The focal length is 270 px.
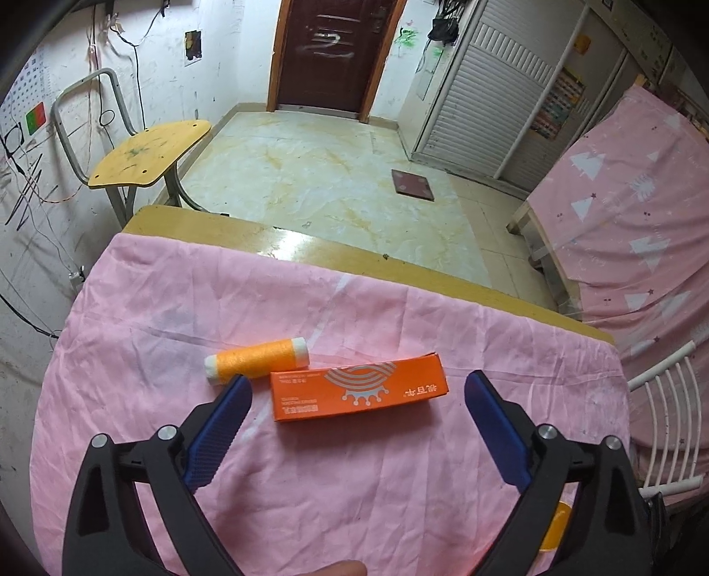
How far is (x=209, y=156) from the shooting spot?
141.0 centimetres

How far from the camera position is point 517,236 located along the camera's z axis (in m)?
1.648

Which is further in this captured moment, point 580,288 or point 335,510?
point 580,288

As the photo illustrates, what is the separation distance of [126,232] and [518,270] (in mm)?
1776

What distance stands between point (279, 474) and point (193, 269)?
138 millimetres

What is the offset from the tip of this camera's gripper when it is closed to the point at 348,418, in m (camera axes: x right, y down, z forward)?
(-0.004, 0.030, 0.011)

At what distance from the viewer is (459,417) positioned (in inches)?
6.14

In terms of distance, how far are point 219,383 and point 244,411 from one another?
34mm

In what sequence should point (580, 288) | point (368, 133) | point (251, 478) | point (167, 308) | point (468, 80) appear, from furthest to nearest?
point (368, 133) → point (468, 80) → point (580, 288) → point (167, 308) → point (251, 478)

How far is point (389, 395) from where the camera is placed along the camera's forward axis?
0.430 ft

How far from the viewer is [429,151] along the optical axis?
1748 millimetres

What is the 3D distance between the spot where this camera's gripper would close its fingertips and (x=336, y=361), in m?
0.029

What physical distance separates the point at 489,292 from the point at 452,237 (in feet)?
4.419

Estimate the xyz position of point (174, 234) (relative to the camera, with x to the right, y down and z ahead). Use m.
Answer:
(-0.144, -0.054, 0.176)

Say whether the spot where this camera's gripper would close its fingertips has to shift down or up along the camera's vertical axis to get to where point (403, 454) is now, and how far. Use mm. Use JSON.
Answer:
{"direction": "down", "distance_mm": 53}

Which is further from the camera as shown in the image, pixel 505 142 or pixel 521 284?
pixel 505 142

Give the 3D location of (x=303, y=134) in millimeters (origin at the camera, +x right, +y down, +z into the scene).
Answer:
(-394, -1261, 1731)

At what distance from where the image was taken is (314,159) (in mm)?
1560

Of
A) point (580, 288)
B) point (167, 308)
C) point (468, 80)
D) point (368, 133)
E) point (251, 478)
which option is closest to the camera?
point (251, 478)

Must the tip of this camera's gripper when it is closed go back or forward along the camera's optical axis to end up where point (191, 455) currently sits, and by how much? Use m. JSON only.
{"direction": "back", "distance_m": 0.071}

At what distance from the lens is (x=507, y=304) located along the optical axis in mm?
218

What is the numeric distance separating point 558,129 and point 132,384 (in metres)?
2.646

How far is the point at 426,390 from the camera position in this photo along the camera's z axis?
137 mm

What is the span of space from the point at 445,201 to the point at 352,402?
5.781 ft

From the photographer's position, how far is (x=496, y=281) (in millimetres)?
1360

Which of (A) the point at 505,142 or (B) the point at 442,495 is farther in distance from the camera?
(A) the point at 505,142

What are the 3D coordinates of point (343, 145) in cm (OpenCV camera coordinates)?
(-9.3, -114.3, 174.1)
